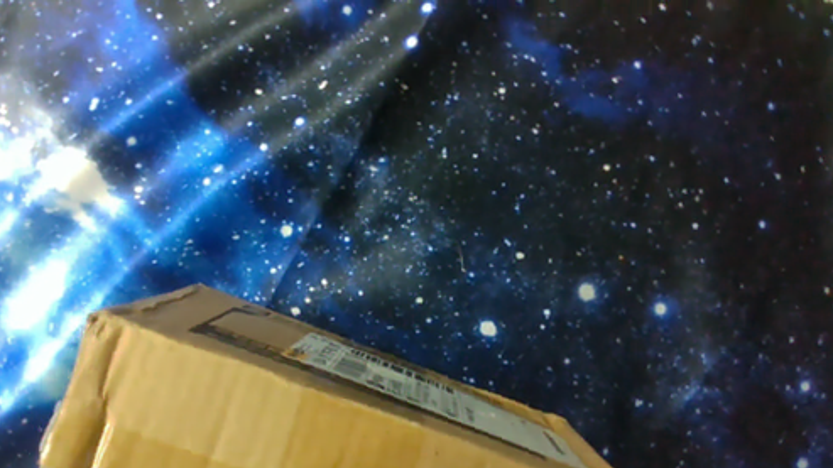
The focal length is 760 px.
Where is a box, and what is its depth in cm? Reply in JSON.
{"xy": [230, 406], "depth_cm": 26.8}
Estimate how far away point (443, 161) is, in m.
0.393
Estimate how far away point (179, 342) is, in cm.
27.0
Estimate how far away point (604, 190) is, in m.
0.387
